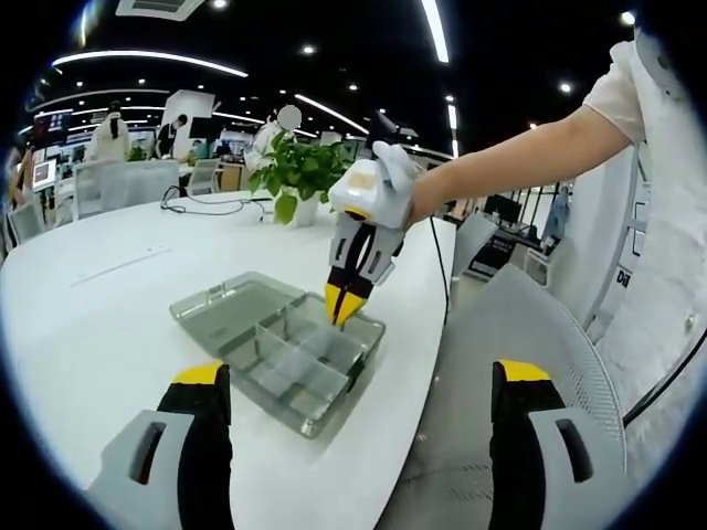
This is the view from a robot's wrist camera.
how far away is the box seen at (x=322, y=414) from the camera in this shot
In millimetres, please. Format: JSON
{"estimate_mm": 150}
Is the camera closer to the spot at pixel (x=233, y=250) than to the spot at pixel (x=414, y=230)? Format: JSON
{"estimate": true}
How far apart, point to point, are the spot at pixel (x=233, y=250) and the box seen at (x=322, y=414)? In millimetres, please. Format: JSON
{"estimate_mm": 437}
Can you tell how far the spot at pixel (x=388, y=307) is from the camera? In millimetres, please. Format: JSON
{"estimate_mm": 403}
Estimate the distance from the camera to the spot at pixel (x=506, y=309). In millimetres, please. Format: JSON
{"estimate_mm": 262}
